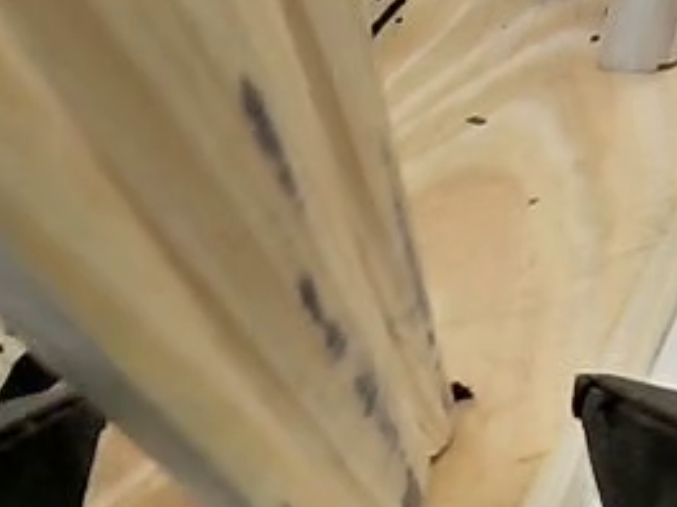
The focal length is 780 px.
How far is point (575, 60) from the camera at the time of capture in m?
0.209

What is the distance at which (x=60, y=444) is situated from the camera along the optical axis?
0.082 m

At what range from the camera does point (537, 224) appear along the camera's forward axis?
0.170m

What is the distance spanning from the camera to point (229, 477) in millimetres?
87

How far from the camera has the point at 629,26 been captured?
7.61 inches

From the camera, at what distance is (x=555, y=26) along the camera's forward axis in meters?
0.223

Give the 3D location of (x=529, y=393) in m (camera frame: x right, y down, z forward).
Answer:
(0.034, 0.025, 0.136)

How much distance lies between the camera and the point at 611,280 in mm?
151

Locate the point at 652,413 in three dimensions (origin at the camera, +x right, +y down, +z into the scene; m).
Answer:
(0.034, 0.017, 0.081)

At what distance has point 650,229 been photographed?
158 mm

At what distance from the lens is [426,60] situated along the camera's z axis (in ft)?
0.762

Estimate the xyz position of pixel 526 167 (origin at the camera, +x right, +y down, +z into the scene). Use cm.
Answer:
(4.5, -2.0, 18.5)
